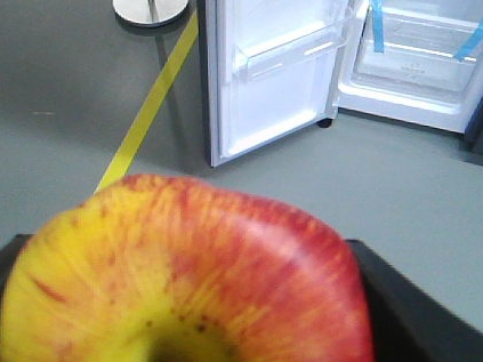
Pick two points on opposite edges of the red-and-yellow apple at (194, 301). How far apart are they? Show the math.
Physical size ≈ 5.8 cm
Opposite edges: (2, 301), (364, 301)
Size in pixels = 364 − 2 = 362 px
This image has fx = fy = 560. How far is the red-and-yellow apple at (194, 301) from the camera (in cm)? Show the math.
Depth = focal length × physical size / size in pixels = 560 × 5.8 / 362 = 9.0 cm
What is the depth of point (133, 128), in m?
1.673
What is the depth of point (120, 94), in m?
1.773
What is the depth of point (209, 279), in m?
0.089
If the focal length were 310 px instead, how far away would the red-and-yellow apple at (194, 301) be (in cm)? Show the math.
Depth = focal length × physical size / size in pixels = 310 × 5.8 / 362 = 5.0 cm
